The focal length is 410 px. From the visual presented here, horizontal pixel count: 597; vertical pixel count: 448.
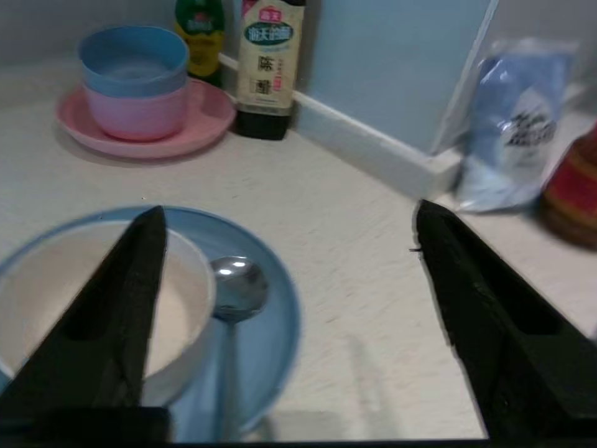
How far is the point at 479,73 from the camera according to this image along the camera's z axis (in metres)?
0.37

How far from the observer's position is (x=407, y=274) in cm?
33.6

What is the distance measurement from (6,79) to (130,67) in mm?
154

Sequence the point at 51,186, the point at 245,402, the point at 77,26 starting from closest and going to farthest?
1. the point at 245,402
2. the point at 51,186
3. the point at 77,26

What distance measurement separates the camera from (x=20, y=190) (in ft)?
1.14

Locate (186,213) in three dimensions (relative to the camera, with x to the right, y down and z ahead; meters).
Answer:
(-0.090, -0.009, 0.315)

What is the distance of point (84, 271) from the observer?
0.24m

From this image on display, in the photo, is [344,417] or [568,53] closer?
[344,417]

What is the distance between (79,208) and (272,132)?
0.756ft

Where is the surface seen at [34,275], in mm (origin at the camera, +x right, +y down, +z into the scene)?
(-150, 29, 215)

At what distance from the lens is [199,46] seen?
519mm

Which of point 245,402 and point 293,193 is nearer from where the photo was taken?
point 245,402

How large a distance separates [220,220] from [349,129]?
20.6 cm

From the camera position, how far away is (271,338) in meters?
0.25

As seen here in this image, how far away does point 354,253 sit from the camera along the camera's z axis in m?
0.34

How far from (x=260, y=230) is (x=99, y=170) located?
179 mm

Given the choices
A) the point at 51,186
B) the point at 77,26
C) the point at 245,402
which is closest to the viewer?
the point at 245,402

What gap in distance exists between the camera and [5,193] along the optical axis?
33.9 centimetres

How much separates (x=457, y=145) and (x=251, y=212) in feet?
0.73

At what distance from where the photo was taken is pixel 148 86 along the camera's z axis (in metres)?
0.38

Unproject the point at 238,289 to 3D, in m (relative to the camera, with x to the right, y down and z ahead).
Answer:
(-0.041, 0.044, 0.271)

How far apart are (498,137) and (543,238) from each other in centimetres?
10.7

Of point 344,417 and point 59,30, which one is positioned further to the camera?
point 59,30
